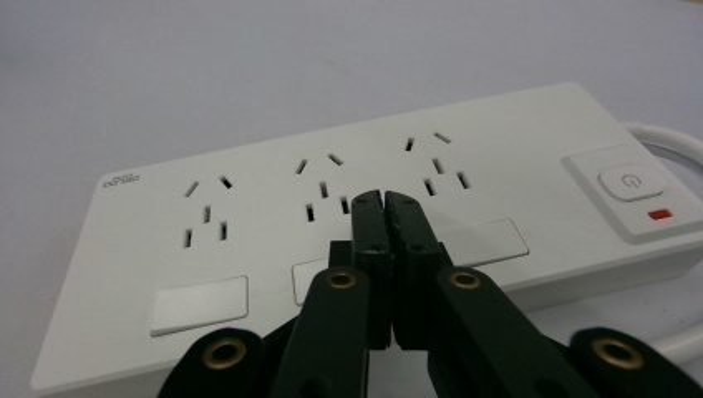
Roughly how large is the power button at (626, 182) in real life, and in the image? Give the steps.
Physical size ≈ 1.9 cm
Edge pixels: (604, 188), (659, 176)
Size in pixels = sqrt((659 - 604)^2 + (188 - 176)^2) = 56 px
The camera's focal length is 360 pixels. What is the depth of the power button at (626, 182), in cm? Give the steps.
Distance from the camera = focal length * physical size / size in pixels = 360 * 1.9 / 56 = 12.2 cm
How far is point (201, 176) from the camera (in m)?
0.14
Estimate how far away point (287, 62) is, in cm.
23.4
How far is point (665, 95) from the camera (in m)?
0.18
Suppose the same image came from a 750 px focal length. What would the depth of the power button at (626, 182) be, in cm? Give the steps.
Distance from the camera = focal length * physical size / size in pixels = 750 * 1.9 / 56 = 25.4 cm
